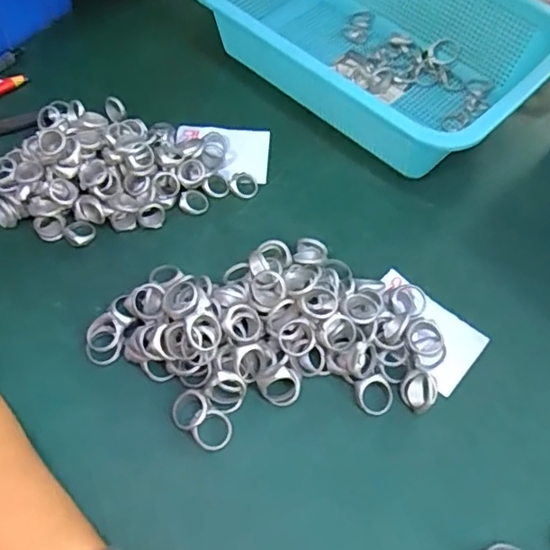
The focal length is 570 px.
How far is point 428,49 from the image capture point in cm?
50.7

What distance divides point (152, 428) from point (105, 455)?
0.030m

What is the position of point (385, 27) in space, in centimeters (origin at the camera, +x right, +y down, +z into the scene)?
(10.1, -22.8, 52.4)

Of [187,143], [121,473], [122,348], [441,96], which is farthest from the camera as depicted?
[441,96]

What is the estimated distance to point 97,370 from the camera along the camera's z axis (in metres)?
0.349

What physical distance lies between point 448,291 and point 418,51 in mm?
238

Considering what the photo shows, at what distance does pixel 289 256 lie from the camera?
380 mm

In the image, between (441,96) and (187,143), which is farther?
(441,96)

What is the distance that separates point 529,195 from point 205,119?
265mm

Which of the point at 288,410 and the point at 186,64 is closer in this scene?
the point at 288,410

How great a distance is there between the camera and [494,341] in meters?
0.381

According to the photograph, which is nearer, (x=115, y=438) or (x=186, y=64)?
(x=115, y=438)

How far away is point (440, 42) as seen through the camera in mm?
508

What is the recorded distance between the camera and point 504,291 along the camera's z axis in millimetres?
401

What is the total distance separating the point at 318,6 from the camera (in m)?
0.541

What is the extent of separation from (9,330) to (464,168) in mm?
357

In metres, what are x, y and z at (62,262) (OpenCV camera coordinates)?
(-0.149, -0.009, 0.394)

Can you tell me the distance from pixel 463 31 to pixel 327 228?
0.231 m

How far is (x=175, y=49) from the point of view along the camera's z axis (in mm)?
520

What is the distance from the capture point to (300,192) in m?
0.436

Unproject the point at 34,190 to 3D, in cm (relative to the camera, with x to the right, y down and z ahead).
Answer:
(-17.0, -6.0, 39.5)

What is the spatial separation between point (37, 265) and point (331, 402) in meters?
0.222

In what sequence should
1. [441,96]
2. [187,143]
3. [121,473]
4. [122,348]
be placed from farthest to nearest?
1. [441,96]
2. [187,143]
3. [122,348]
4. [121,473]
